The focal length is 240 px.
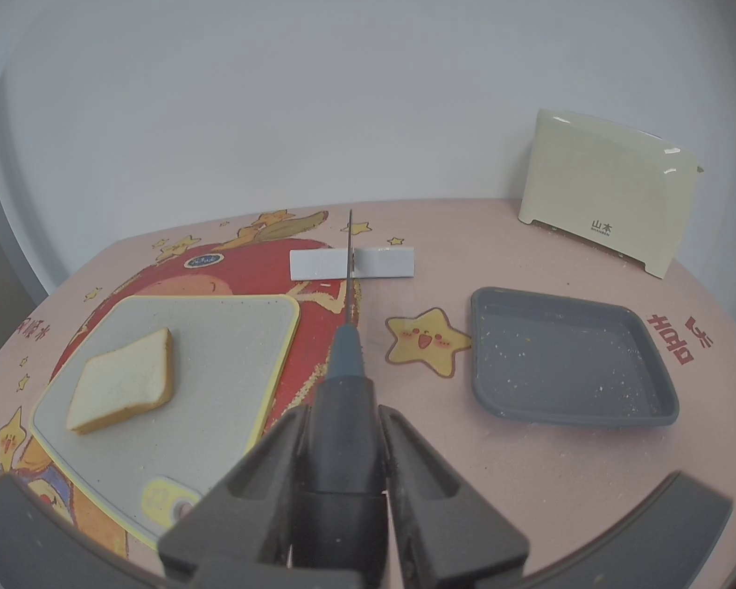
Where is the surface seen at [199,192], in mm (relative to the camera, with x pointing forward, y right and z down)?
(356, -305, -187)

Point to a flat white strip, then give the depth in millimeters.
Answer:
(383, 262), 209 millimeters

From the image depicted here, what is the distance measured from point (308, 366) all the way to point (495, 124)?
40.9 cm

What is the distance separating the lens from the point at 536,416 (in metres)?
0.103

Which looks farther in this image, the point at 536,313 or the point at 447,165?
the point at 447,165

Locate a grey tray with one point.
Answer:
[572, 357]

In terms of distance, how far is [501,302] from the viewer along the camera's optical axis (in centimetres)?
17.2

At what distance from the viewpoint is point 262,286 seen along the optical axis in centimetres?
22.0

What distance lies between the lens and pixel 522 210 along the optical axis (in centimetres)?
28.9

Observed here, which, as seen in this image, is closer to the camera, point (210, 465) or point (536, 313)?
point (210, 465)

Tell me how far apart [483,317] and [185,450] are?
204 mm

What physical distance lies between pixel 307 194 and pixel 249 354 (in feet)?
1.000

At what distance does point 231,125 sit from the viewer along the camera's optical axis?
0.293 metres

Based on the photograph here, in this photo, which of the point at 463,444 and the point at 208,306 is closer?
the point at 463,444

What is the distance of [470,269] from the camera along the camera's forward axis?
0.726 ft

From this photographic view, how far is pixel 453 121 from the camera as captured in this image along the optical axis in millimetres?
299

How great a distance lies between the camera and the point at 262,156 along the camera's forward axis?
32.9 cm

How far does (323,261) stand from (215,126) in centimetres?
32.2

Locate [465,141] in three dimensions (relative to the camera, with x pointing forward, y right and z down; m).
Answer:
(0.316, 0.152, -0.229)
